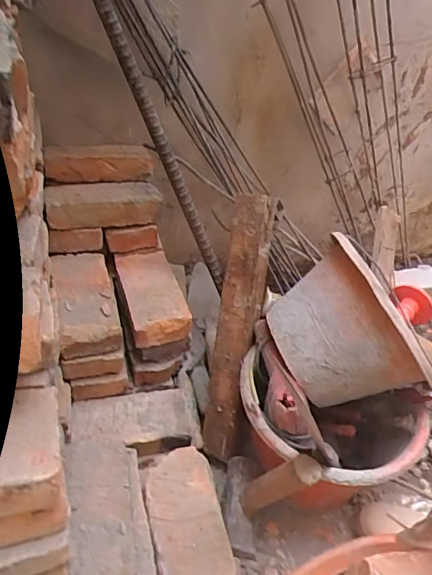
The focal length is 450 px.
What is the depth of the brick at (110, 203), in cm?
77.8
